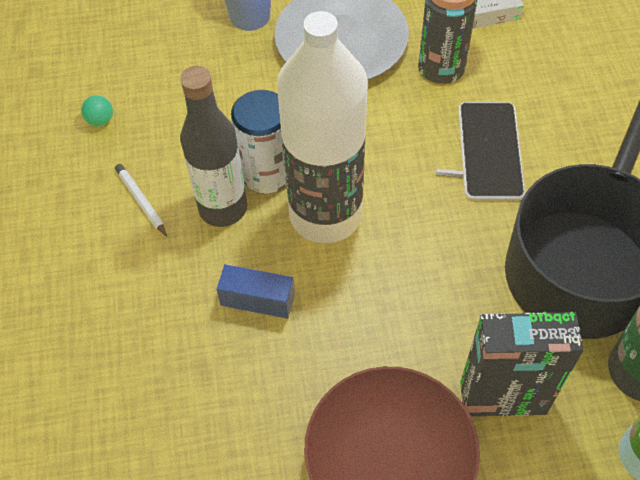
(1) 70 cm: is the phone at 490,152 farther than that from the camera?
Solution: Yes
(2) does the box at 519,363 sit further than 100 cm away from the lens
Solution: No
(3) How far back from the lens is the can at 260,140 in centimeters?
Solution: 97.7
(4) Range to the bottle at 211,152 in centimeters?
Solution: 92.7
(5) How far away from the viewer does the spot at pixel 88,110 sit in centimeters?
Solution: 110.0
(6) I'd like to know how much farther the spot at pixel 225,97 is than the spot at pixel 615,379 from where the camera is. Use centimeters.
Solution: 22.0
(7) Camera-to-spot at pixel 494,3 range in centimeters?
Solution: 119.0
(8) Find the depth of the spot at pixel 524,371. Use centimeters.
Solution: 81.8
